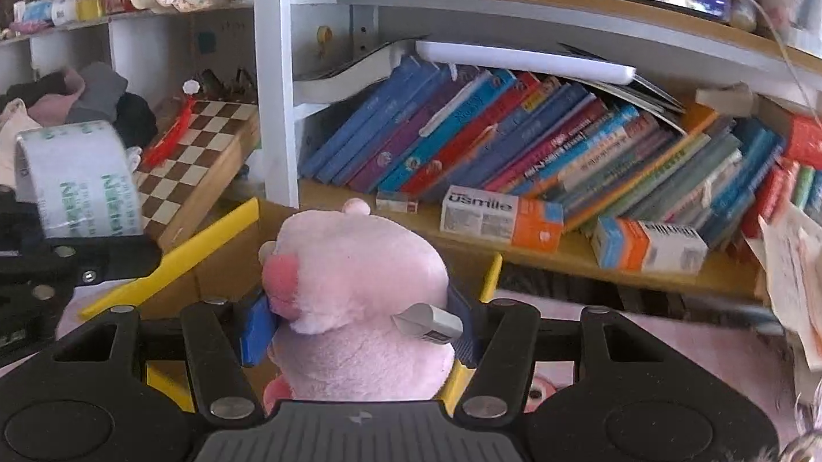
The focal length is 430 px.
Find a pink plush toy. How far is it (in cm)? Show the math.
Location: (338, 273)
Edge pixels: (271, 307), (445, 295)
Apparent span = √((445 − 271)² + (307 − 295)²) = 174 px
Physical span ≈ 4.9 cm
Distance from the camera = focal length × physical span / apparent span = 430 × 4.9 / 174 = 12.1 cm
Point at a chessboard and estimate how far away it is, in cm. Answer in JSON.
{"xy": [178, 193], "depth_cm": 50.3}
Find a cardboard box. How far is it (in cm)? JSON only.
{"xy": [508, 219], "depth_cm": 47.4}
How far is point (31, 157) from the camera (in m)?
0.136
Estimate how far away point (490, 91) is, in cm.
48.8
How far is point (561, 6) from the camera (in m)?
0.382
